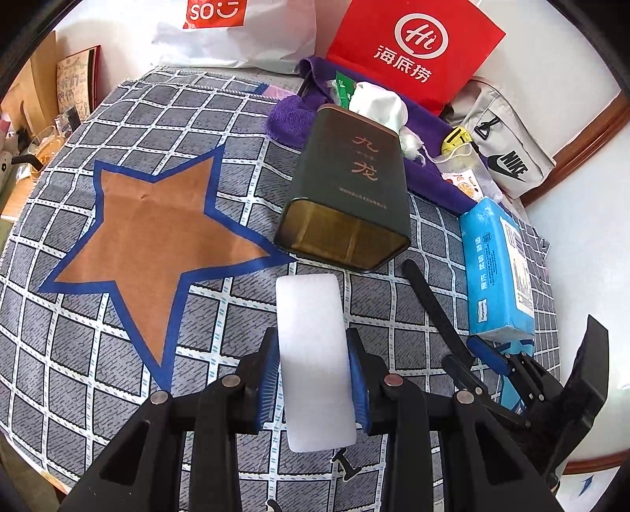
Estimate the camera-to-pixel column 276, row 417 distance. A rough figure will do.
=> Around 132 mm
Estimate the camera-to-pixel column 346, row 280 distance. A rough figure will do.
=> Around 183 mm
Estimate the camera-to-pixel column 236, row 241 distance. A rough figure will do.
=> Around 165 mm
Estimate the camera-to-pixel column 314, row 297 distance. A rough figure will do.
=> Around 105 mm
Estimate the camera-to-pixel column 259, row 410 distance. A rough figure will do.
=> Around 68 mm
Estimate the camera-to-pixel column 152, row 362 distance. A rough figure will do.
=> Around 118 mm
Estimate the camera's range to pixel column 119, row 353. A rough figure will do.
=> Around 111 mm
